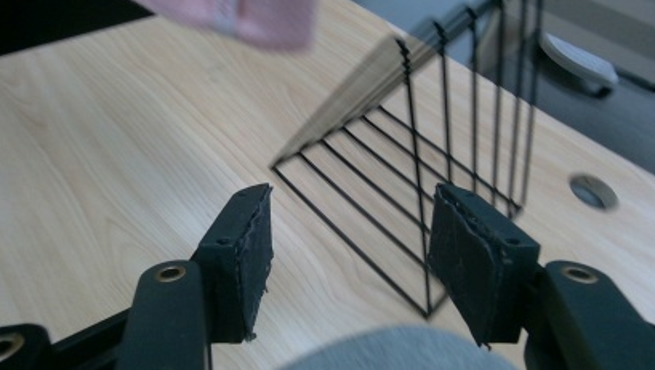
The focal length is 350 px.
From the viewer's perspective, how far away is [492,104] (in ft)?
1.455

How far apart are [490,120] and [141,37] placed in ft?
1.489

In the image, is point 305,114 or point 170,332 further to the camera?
point 305,114

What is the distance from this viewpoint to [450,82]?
18.26 inches

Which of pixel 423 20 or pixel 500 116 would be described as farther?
pixel 423 20

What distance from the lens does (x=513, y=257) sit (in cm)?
6.8

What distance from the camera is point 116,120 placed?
0.351m

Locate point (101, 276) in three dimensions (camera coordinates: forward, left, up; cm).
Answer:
(25.4, 16.8, -6.8)

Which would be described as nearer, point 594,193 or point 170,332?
point 170,332

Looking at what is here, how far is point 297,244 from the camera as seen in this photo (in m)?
0.289

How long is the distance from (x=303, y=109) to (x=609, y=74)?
1702 millimetres

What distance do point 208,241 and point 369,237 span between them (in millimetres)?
242

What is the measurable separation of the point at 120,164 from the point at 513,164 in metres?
0.391

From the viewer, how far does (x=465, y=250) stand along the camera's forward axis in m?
0.081

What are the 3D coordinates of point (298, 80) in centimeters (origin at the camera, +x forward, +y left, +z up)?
(42.6, 3.5, 12.7)

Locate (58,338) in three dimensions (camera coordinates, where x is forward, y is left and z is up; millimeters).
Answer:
(226, 178, -102)

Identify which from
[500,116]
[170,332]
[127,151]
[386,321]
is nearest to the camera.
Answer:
[170,332]

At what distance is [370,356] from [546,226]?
0.716 feet

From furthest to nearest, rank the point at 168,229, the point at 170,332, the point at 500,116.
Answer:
the point at 500,116
the point at 168,229
the point at 170,332

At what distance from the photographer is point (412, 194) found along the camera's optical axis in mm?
334

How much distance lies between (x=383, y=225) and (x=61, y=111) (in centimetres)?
34.4

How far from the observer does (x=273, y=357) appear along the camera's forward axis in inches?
9.22

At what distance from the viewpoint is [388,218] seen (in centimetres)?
31.6
